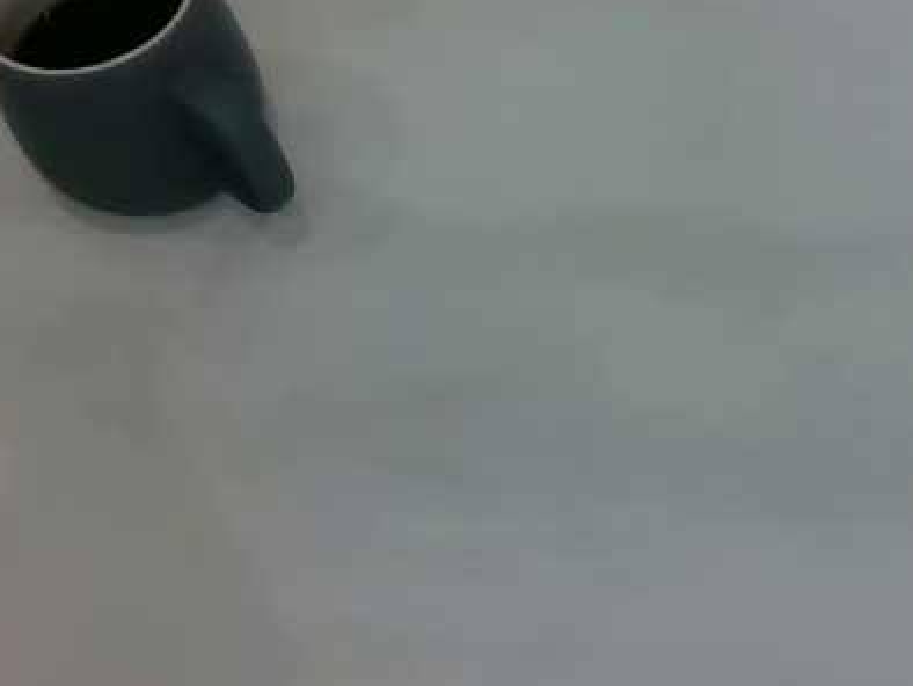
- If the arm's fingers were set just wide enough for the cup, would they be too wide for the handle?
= yes
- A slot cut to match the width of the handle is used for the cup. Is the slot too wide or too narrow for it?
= too narrow
